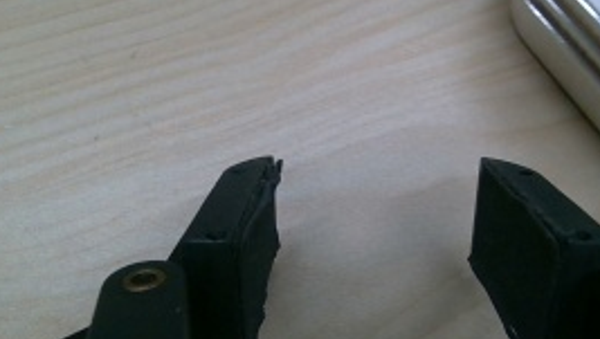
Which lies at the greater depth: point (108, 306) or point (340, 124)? point (340, 124)
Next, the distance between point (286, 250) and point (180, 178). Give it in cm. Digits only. 3.3
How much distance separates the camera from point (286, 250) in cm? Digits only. 11.5
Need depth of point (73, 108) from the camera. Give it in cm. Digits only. 13.5
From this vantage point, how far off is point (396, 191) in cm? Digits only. 12.0
